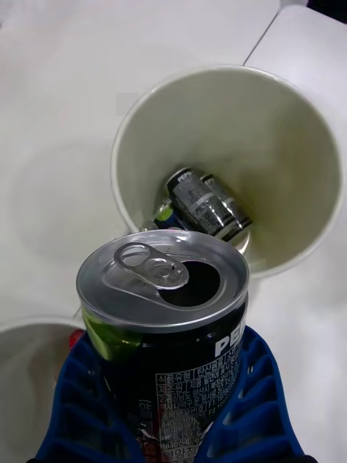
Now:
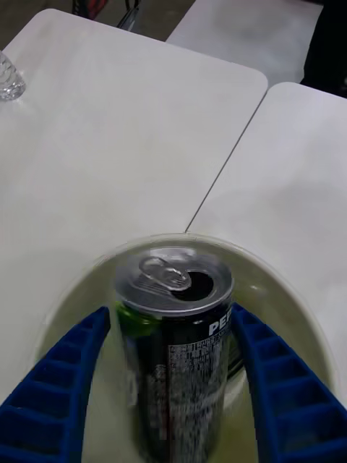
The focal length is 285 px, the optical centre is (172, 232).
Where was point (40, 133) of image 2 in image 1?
[56, 27]
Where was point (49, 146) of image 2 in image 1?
[66, 41]
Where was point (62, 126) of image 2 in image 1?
[79, 23]
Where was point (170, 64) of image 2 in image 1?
out of view
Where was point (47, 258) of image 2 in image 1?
[69, 143]
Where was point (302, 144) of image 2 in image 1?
[305, 60]
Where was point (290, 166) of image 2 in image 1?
[293, 78]
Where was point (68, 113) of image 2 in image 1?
[84, 10]
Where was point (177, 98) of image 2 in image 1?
[193, 7]
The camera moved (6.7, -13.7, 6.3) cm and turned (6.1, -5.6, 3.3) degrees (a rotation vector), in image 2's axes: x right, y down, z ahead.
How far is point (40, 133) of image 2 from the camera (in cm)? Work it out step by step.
Same point in image 1: (56, 27)
Lens distortion: small
With the camera's turn undone = (56, 27) rotated by (-6.1, 5.6, -3.3) degrees = (84, 81)
Parallax in y = 81 − 133 = -52 px
Pixels from centre = 81 − 232 = -151 px
Depth = (focal length × move down − pixels from centre × move ahead) ÷ parallax = (285 × (-13.7) − (-151) × 6.3) ÷ (-52) = (-3904.5 − (-951.3)) ÷ (-52) = -2953.2 ÷ (-52) = 56.8 cm
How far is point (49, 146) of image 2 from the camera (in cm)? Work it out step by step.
Same point in image 1: (66, 41)
Lens distortion: small
With the camera's turn undone = (66, 41) rotated by (-6.1, 5.6, -3.3) degrees = (93, 92)
Parallax in y = 92 − 146 = -54 px
Pixels from centre = 92 − 232 = -140 px
Depth = (focal length × move down − pixels from centre × move ahead) ÷ parallax = (285 × (-13.7) − (-140) × 6.3) ÷ (-54) = (-3904.5 − (-882)) ÷ (-54) = -3022.5 ÷ (-54) = 56.0 cm
